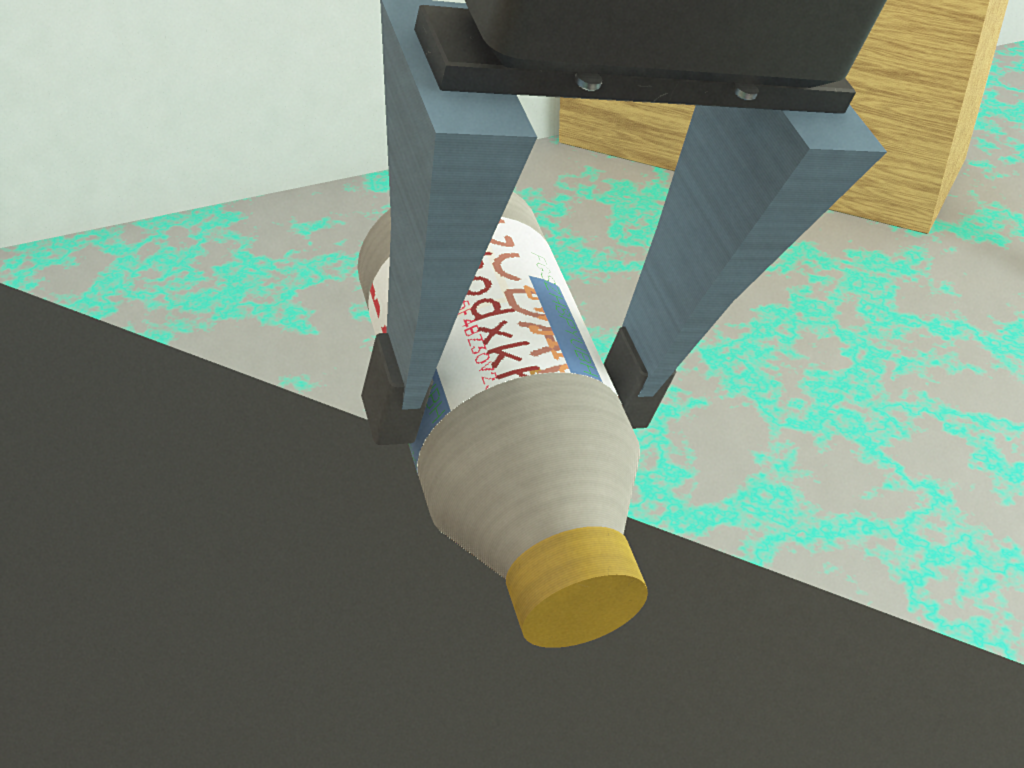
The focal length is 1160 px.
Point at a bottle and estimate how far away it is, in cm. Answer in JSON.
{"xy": [526, 438], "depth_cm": 26.3}
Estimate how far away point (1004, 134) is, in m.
2.29
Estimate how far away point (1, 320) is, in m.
0.73
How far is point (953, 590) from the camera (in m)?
1.38
